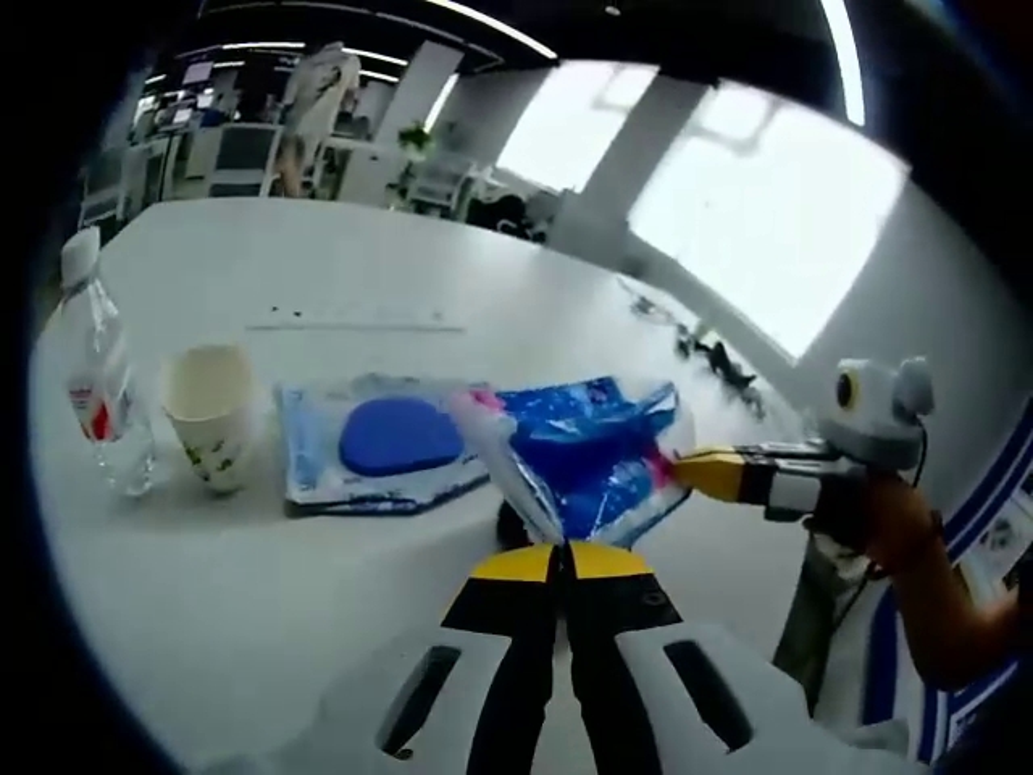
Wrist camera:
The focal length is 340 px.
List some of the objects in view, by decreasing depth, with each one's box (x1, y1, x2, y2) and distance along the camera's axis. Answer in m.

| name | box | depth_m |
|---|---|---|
| office chair | [407, 153, 473, 218] | 2.492 |
| green potted plant | [397, 121, 431, 157] | 2.366 |
| blue oval object | [339, 397, 465, 478] | 0.251 |

